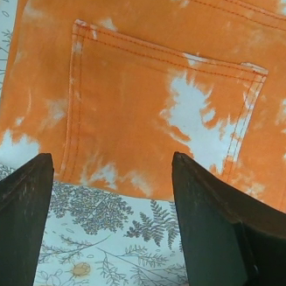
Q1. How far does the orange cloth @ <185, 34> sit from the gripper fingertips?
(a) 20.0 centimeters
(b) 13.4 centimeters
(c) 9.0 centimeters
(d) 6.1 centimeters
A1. b

